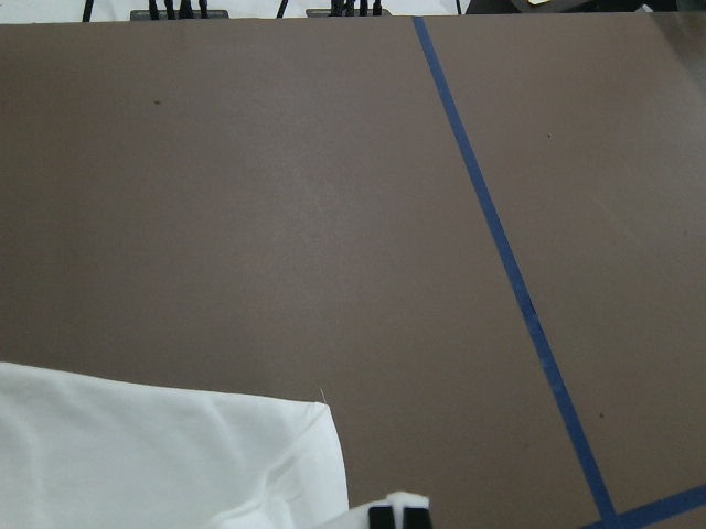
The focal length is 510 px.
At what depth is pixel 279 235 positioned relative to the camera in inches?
12.69

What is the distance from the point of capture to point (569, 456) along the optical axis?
29.4cm

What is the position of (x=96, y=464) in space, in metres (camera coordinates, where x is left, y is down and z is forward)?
(0.126, 0.098, 0.248)

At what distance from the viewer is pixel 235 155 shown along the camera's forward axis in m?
0.342

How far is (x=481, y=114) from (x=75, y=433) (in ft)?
1.134

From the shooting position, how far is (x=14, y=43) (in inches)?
13.72

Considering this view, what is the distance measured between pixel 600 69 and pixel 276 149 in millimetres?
304

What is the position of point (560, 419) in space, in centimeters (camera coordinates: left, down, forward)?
(-12.3, 9.3, 30.3)

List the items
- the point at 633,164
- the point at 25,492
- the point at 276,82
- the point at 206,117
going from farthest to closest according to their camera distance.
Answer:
the point at 633,164 > the point at 276,82 > the point at 206,117 > the point at 25,492

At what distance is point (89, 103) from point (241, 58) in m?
0.110

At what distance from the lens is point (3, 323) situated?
270 mm

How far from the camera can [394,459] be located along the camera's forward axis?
0.276 metres

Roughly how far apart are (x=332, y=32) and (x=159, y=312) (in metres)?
0.262

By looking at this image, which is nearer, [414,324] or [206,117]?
[414,324]

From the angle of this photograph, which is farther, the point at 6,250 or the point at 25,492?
the point at 6,250

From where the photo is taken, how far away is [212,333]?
288 mm

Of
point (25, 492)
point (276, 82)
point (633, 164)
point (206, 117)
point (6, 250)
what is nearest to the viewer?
point (25, 492)

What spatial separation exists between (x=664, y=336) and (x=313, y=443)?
0.803ft

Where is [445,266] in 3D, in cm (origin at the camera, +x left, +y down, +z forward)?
(-6.0, 0.2, 33.5)

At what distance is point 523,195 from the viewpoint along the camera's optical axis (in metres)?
0.373

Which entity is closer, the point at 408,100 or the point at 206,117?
the point at 206,117

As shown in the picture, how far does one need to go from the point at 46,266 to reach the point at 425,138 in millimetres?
262

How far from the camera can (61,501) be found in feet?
0.784
